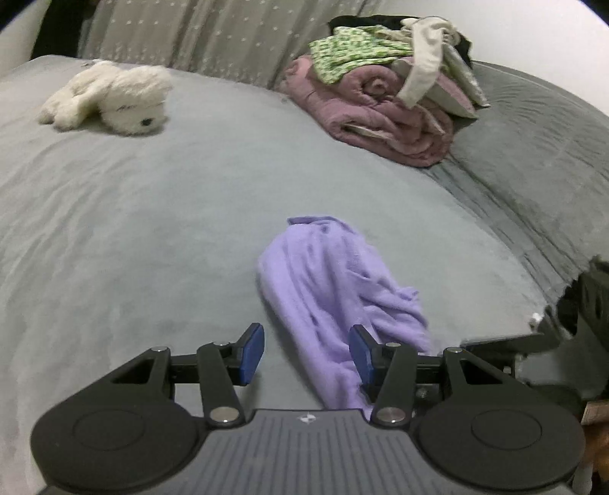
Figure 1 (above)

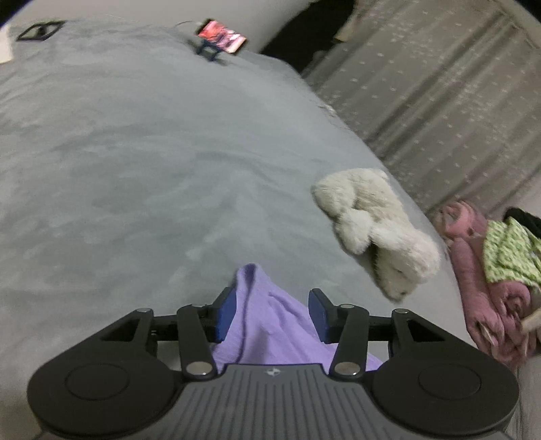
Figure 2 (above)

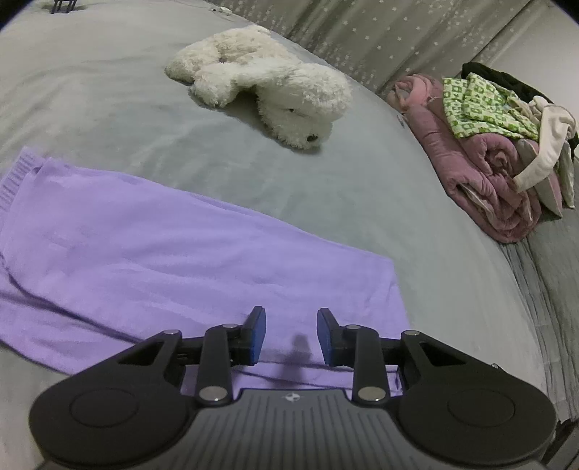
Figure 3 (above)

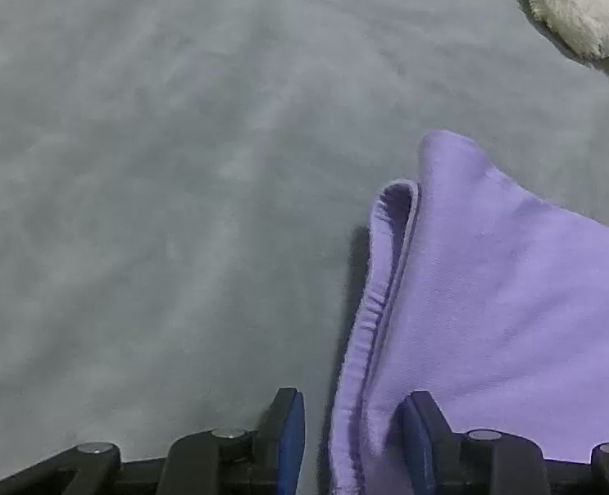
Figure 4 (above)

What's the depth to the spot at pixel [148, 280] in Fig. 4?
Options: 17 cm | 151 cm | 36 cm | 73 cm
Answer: 17 cm
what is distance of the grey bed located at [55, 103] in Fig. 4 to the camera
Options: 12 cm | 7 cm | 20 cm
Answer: 20 cm
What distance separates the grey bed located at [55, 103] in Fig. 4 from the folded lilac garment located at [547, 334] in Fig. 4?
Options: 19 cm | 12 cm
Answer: 19 cm
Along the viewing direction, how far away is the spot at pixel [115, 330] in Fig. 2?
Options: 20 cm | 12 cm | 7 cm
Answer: 7 cm
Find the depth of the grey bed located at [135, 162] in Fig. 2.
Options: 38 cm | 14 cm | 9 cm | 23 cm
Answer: 23 cm
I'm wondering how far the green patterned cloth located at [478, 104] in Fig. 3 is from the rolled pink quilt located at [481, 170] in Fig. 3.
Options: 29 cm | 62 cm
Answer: 29 cm
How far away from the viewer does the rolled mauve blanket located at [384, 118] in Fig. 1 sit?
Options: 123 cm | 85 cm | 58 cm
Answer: 85 cm
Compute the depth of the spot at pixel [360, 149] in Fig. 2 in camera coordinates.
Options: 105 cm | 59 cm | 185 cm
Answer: 105 cm
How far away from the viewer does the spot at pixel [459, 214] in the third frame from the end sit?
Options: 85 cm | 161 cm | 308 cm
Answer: 161 cm
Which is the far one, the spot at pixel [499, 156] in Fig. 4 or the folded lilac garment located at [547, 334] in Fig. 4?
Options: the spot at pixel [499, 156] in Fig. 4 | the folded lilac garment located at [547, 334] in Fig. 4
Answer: the spot at pixel [499, 156] in Fig. 4
